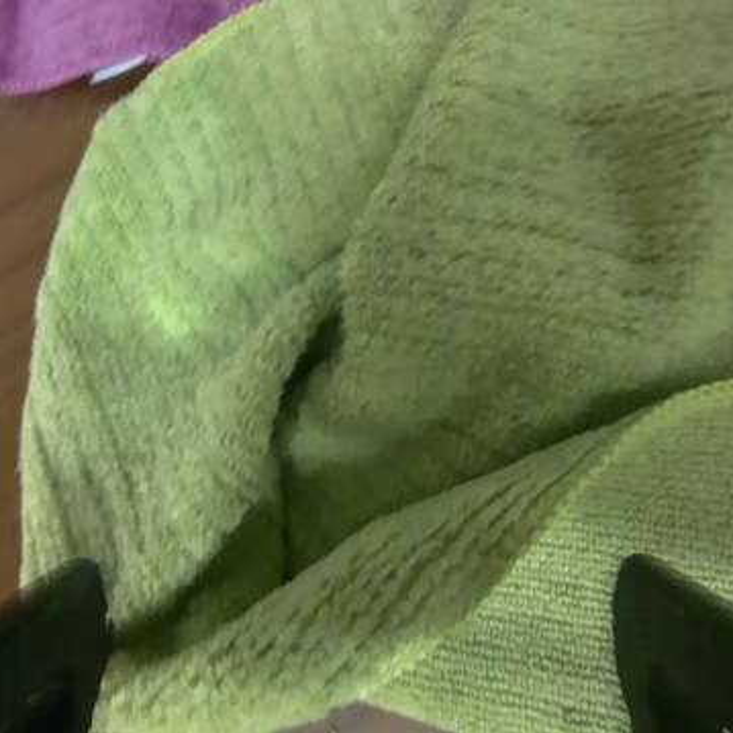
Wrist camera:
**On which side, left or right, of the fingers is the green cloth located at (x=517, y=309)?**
I'd say right.

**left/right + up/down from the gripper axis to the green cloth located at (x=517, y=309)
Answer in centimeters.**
The gripper should go 3.1 centimeters to the right and 2.9 centimeters up.

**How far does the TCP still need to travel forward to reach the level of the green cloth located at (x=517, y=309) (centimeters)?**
The green cloth located at (x=517, y=309): 4.4 centimeters.

